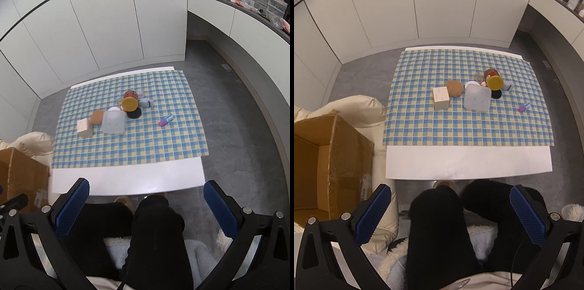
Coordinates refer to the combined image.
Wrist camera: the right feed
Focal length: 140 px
| distance from camera to the small box seen at (441, 101) | 0.39 metres. |
| viewer distance to the white table seen at (467, 160) | 0.40 metres. |
| the white table seen at (467, 160) - width | 0.09 metres. |
| the small box seen at (441, 101) est. width | 0.05 metres. |
